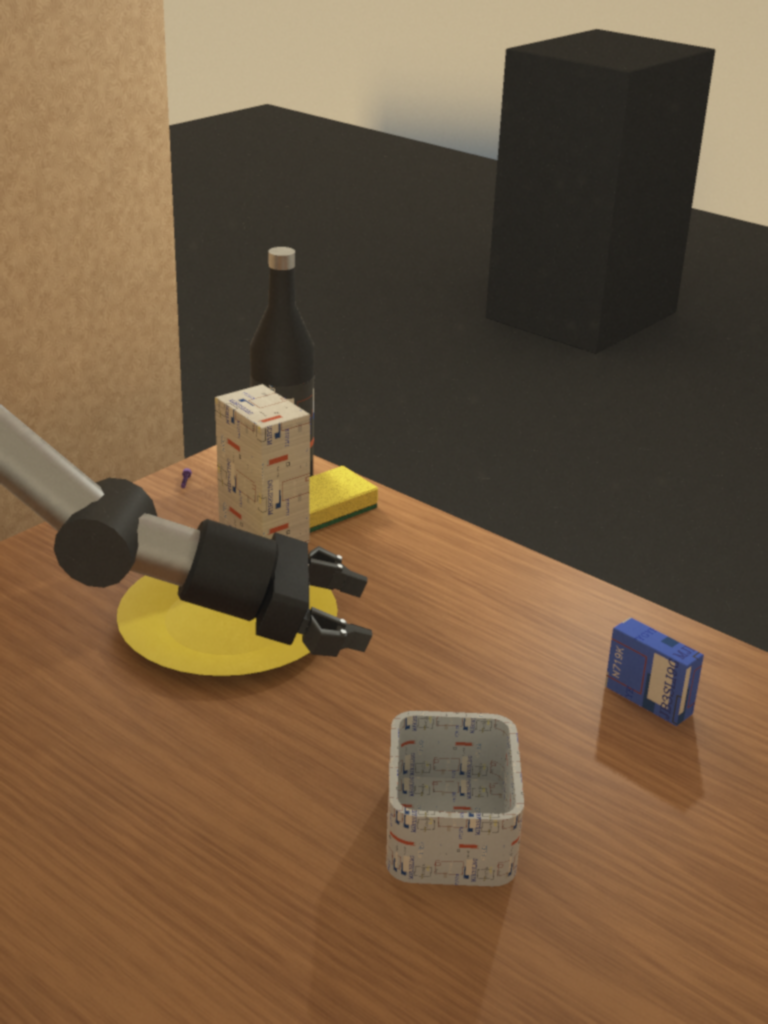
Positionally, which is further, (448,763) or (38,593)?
(38,593)

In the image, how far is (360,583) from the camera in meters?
1.152

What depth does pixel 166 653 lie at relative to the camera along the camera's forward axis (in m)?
1.335

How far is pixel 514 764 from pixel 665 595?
214.5cm

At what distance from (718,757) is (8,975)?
0.649 m

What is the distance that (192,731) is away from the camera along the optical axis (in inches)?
49.19

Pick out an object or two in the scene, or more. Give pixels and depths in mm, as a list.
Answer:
- sponge (339, 497): 1588 mm
- box (653, 670): 1276 mm

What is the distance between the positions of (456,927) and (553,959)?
3.11 inches

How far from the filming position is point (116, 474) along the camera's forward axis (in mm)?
1855

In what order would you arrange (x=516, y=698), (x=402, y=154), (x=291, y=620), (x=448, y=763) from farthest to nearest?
(x=402, y=154), (x=516, y=698), (x=448, y=763), (x=291, y=620)

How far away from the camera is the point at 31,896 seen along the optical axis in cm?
106.6

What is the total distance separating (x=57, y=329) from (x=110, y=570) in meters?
0.724

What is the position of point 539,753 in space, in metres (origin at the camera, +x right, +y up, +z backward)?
(0.144, -0.223, -1.239)

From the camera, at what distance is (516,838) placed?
107.6 cm

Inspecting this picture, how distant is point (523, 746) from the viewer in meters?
1.247

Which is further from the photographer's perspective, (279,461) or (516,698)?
(279,461)

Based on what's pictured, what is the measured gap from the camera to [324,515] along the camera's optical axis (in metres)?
1.573

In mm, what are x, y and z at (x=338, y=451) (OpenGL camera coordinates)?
(-128, 171, -3777)
